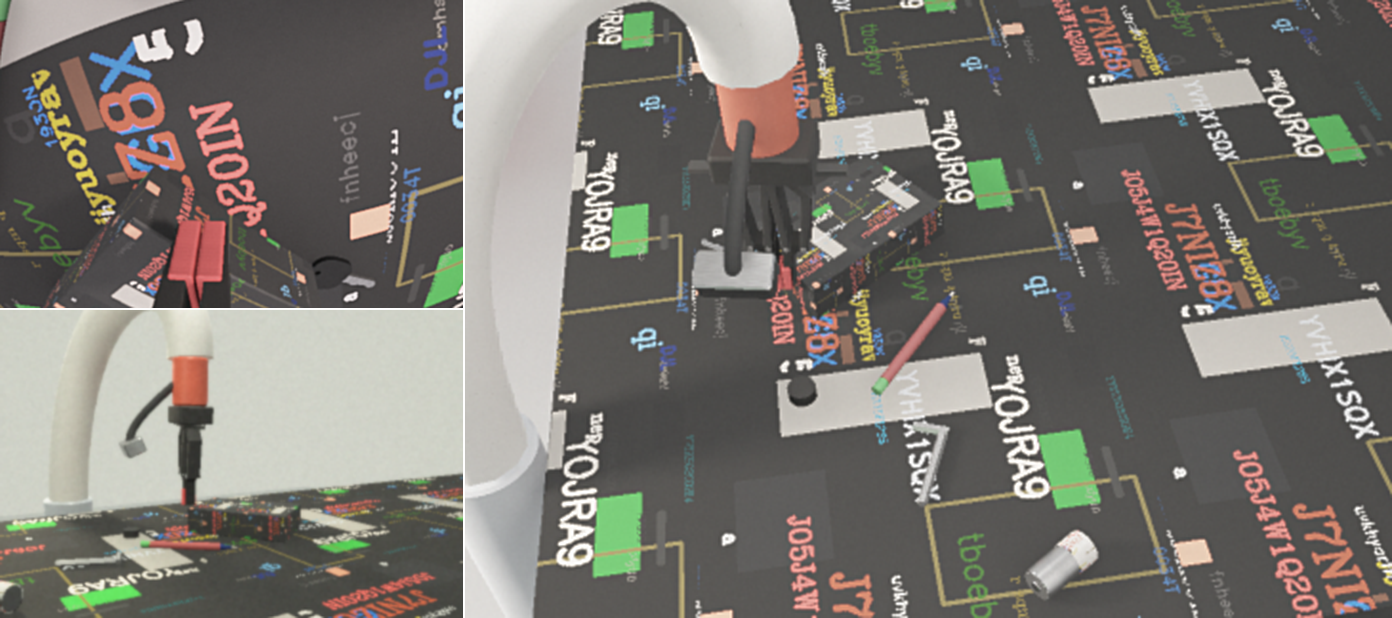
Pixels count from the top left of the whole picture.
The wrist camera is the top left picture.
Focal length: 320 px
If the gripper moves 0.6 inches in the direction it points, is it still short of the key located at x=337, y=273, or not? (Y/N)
Y
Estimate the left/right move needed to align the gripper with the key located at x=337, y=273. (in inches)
2.8 inches right
